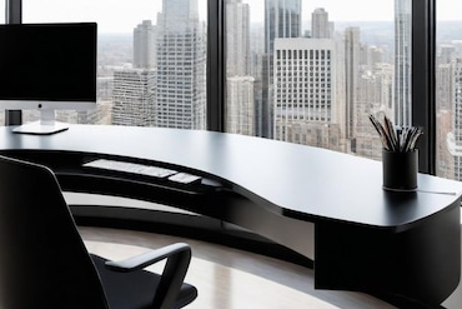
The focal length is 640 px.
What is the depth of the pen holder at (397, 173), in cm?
191.0
